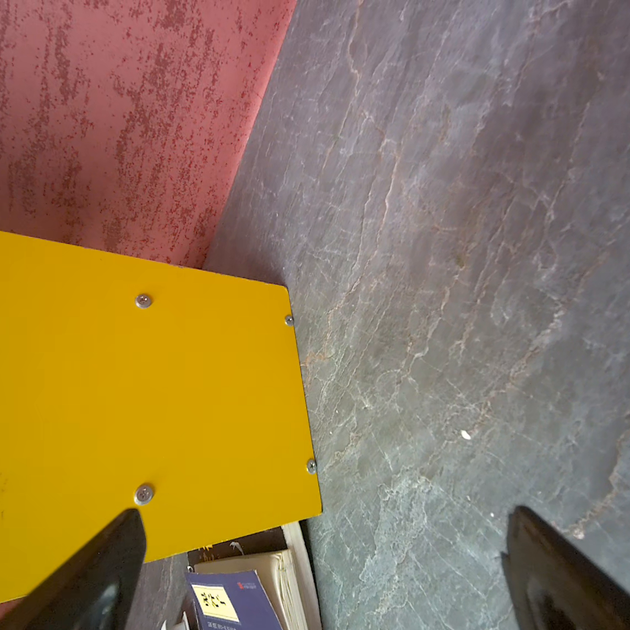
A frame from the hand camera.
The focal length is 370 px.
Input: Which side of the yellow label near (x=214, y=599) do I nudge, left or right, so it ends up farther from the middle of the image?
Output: right
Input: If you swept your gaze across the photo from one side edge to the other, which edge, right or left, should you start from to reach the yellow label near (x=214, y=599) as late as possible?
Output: right
